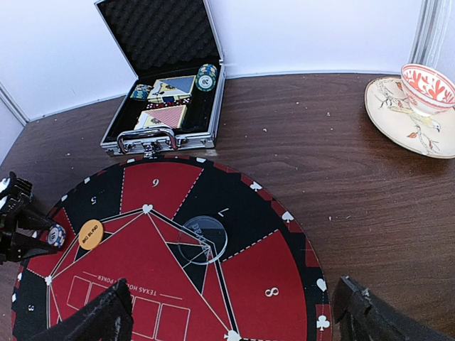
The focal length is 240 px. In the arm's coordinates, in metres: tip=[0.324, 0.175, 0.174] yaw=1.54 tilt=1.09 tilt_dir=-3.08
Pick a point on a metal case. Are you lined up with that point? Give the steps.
Metal case: pixel (147, 142)
Going straight down, the gripper lands at: (263, 316)
Error right in the image ~ -0.158 m
Error up in the image ~ 0.243 m
Image right, in the arm's axes = (cos(yaw), sin(yaw)) = (cos(1.54), sin(1.54)) = (0.031, 1.000)
Image up, in the arm's axes = (-sin(yaw), cos(yaw)) = (-1.000, 0.031)
Move = error right * image right + error up * image up = -0.158 * (0.031, 1.000) + 0.243 * (-1.000, 0.031) = (-0.248, -0.150) m
New position = tip + move = (0.324, 0.175) + (-0.248, -0.150) = (0.076, 0.025) m
Distance to move = sqrt((-0.248)**2 + (-0.150)**2) = 0.290 m
Lined up (within 0.02 m)? 0.290 >= 0.02, so no
